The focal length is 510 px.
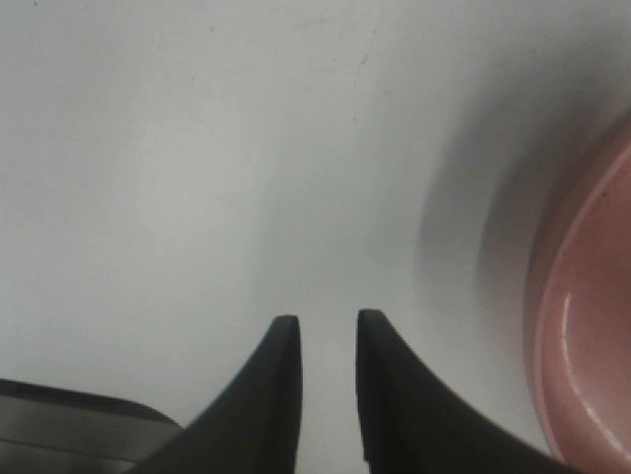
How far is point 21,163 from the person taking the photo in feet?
0.630

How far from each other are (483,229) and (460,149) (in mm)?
32

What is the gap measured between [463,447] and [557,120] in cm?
15.1

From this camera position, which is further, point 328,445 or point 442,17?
point 328,445

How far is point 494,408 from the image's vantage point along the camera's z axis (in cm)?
21.0

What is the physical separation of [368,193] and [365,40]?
0.055 metres

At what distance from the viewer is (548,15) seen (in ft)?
0.580

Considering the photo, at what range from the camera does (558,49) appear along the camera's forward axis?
0.179 meters

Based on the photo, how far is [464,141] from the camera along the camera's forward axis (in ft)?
0.614

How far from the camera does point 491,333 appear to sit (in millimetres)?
203

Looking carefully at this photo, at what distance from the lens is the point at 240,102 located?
18.5cm

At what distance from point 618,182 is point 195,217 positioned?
157mm

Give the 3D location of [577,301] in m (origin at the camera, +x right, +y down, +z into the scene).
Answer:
(0.102, 0.025, 0.200)

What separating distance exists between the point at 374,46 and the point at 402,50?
10 mm

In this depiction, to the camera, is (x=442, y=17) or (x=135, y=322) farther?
(x=135, y=322)

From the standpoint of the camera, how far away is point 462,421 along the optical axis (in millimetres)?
77

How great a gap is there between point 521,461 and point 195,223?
15.1 centimetres

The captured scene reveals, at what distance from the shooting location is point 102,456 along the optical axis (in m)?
0.220

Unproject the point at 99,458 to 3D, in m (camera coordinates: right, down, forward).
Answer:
(-0.091, 0.093, 0.220)

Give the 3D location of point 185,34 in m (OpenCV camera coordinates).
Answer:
(-0.046, -0.073, 0.181)

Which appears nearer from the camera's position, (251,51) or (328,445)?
(251,51)
